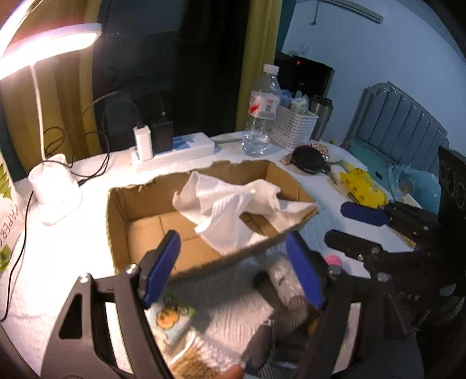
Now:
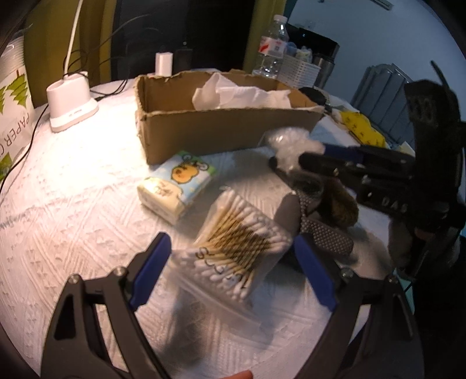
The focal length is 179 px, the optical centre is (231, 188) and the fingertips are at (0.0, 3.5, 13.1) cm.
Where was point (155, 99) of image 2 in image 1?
[133, 205]
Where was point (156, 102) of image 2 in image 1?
[134, 208]
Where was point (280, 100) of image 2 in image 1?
[269, 198]
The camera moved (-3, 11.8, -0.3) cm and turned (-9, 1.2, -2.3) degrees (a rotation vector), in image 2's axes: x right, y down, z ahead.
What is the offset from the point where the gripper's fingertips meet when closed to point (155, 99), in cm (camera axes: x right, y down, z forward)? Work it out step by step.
Same point in image 1: (133, 205)
Lens distortion: too large to triangulate
Estimated depth ≈ 22.7 cm
Right of the camera ≈ -11.3 cm
Down from the camera ≈ -13.3 cm
From the fingertips = (right, down, depth) − fingertips = (-11.3, -13.3, 22.7) − (0.0, 3.5, 13.1) = (-11.3, -16.8, 9.6) cm
Between the fingers? no
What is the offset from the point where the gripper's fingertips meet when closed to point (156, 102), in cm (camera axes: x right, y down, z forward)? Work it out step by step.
Same point in image 1: (134, 208)
Lens distortion: too large to triangulate
Estimated depth ≈ 23.1 cm
Right of the camera ≈ -11.3 cm
Down from the camera ≈ -13.0 cm
From the fingertips = (right, down, depth) − fingertips = (-11.3, -13.0, 23.1) − (0.0, 3.5, 13.1) = (-11.3, -16.5, 10.0) cm
Between the fingers? no
